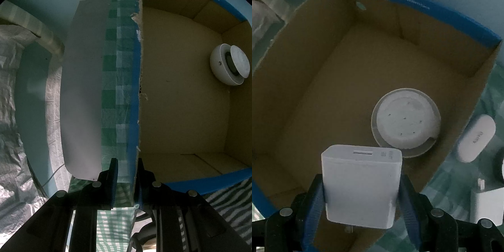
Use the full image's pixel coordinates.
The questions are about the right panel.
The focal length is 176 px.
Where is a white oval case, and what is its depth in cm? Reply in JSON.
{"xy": [477, 139], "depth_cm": 18.7}
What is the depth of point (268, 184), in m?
0.217
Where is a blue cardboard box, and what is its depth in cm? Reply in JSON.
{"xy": [300, 111], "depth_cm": 28.4}
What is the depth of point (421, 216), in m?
0.072
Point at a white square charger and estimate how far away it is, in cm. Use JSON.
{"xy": [361, 184], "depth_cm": 10.5}
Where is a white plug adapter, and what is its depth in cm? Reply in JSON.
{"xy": [490, 204], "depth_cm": 17.1}
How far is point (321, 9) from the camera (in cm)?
19.5
